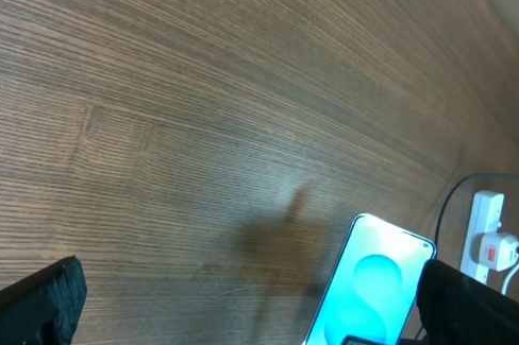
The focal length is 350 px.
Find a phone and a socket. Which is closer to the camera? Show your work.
Phone: pixel (368, 261), depth ~ 28.1 cm
Socket: pixel (488, 201), depth ~ 49.6 cm
Comparison: 28.1 < 49.6
Closer to the camera: phone
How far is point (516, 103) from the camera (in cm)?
54.8
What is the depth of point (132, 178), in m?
0.218
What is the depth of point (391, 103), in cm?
35.8
